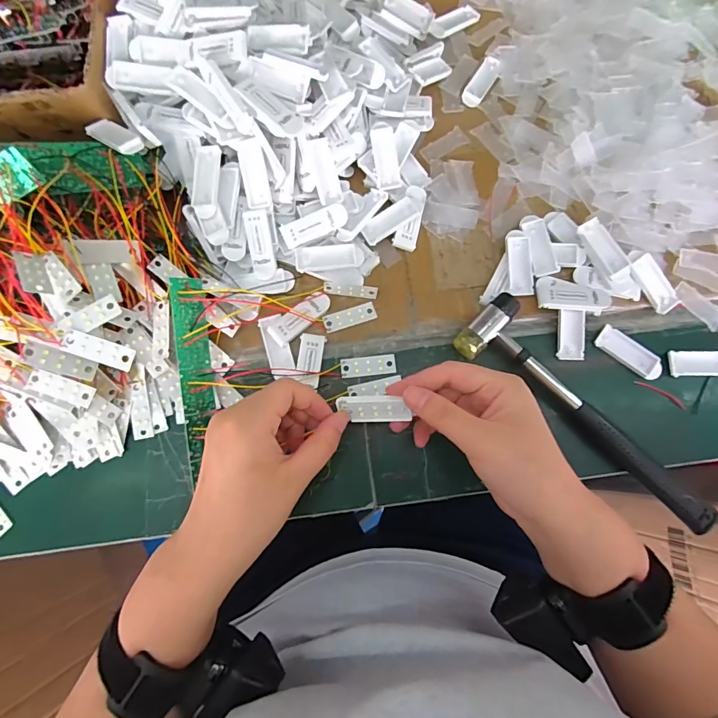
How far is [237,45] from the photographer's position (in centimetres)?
31.3

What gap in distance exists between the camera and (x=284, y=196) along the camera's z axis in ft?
1.152

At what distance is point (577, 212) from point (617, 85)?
12.1cm

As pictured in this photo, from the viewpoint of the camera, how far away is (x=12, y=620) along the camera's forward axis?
56.1 cm

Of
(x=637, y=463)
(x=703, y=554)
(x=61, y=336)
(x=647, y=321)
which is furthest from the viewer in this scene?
(x=703, y=554)

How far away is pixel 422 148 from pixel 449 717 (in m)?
0.417

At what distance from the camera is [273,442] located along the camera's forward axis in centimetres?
25.1

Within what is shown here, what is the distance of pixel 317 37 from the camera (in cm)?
35.4

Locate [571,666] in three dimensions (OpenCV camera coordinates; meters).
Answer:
(0.136, 0.197, 0.263)

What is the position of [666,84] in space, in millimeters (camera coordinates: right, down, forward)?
(276, -246, 369)

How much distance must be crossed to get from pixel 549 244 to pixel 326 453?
10.35 inches

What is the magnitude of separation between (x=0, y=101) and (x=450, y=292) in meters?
0.388

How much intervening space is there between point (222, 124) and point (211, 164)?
31 millimetres

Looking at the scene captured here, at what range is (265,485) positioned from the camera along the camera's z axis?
9.45 inches

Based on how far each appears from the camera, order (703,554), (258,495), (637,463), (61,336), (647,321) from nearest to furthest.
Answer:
(258,495), (61,336), (637,463), (647,321), (703,554)

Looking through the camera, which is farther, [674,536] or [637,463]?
[674,536]

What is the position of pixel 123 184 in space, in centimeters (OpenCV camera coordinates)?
(-17.6, -13.0, 30.8)

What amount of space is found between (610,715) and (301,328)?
302 mm

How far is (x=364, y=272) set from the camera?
1.191 ft

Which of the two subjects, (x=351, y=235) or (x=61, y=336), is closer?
(x=61, y=336)

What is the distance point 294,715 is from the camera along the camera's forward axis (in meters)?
0.208

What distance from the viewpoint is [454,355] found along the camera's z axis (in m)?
0.354
